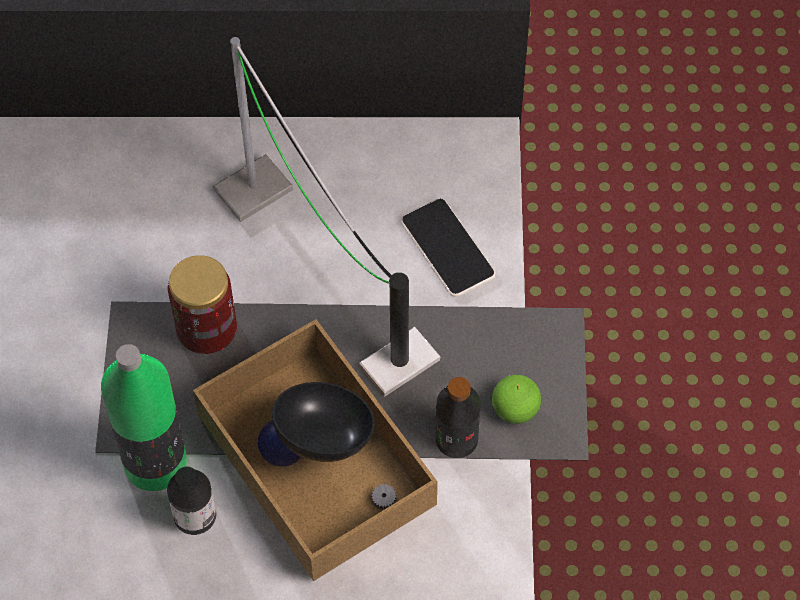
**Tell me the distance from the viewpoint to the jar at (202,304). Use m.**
2.7

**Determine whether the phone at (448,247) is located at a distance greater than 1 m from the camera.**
yes

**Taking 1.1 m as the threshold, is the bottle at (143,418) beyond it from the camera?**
yes

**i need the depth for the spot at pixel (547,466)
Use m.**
3.7

